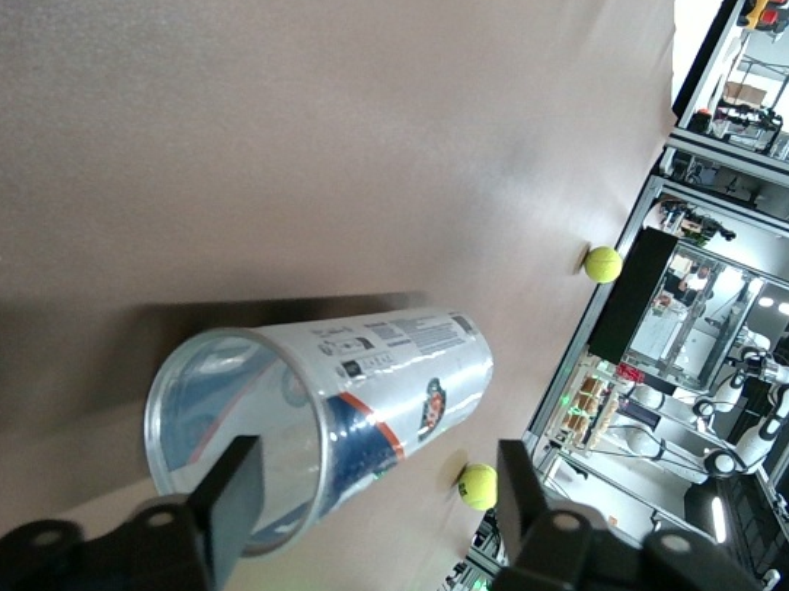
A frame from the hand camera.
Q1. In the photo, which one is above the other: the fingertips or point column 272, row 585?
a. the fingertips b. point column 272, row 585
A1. a.

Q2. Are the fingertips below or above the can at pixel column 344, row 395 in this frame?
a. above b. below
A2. b.

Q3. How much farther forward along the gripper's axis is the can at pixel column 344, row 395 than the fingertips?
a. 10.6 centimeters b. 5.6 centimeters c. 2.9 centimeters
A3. c.

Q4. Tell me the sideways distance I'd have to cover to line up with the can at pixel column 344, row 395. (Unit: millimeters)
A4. Left 14 millimeters.

